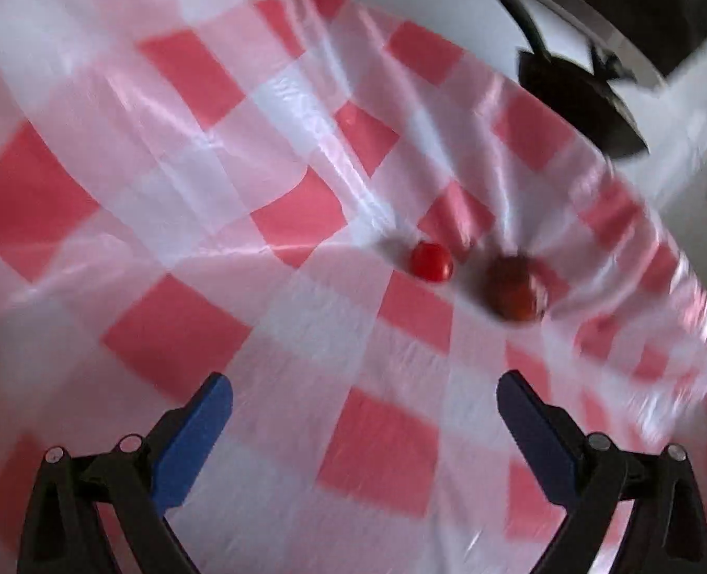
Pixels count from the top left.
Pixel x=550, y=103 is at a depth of 378 mm.
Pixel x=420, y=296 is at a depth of 233 mm.
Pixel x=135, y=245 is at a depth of 130 mm.
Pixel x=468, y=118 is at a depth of 220 mm.
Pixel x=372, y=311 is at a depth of 200 mm.
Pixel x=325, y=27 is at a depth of 205 mm.
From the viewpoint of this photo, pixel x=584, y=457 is 58 mm away.
